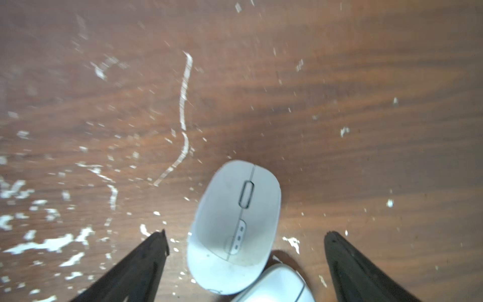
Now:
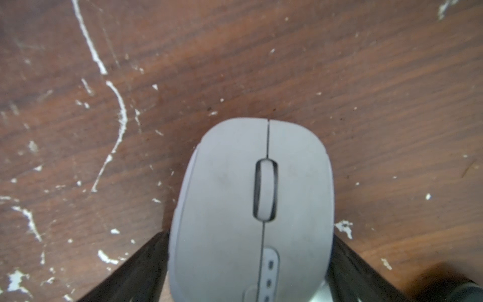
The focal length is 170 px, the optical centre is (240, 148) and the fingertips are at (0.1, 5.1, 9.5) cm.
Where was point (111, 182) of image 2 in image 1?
[166, 182]
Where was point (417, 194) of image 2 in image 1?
[339, 230]
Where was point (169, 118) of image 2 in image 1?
[207, 155]
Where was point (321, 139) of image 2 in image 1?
[279, 180]
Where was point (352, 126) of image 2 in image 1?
[300, 179]
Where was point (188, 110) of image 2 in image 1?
[217, 153]
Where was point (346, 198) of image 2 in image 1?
[295, 222]
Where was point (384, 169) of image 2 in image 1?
[318, 208]
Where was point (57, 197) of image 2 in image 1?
[135, 184]
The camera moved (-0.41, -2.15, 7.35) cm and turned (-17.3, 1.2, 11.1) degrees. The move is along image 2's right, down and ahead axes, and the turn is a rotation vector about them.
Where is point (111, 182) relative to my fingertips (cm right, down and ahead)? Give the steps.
Match in image 1: (166, 182)
Lens distortion: small
Without the rotation = (166, 182) rotated by (17.3, -1.2, -11.1) degrees = (167, 144)
Parallax in x = 167 - 111 = 56 px
Pixels from centre = 167 - 240 = -73 px
Depth = (focal length * move right - pixels from centre * move ahead) / parallax = (170 * (-0.41) - (-73) * 7.35) / 56 = (-69.7 - (-536.55)) / 56 = 466.85 / 56 = 8.3 cm
Right of the camera ~ -6.4 cm
Down from the camera ~ 1.5 cm
Offset = (right, down, depth) - fingertips = (-6.4, 1.5, 8.3) - (0.1, 5.1, 9.5) = (-6.5, -3.6, -1.2) cm
Between the fingers? no
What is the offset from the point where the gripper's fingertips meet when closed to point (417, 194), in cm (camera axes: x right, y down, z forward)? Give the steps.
Match in image 1: (339, 230)
Lens distortion: small
Without the rotation = (339, 230) rotated by (17.3, -1.2, -11.1) degrees = (335, 155)
Parallax in x = 335 - 417 = -82 px
Pixels from centre = 335 - 240 = 95 px
Depth = (focal length * move right - pixels from centre * move ahead) / parallax = (170 * (-0.41) - 95 * 7.35) / (-82) = (-69.7 - 698.25) / (-82) = -767.95 / (-82) = 9.4 cm
Right of the camera = (x - centre x) * depth / focal length = (417 - 240) * 9.4 / 170 = 9.8 cm
Down from the camera = (y - centre y) * depth / focal length = (194 - 148) * 9.4 / 170 = 2.5 cm
Offset = (right, down, depth) - fingertips = (9.8, 2.5, 9.4) - (0.1, 5.1, 9.5) = (9.7, -2.6, -0.1) cm
Between the fingers? no
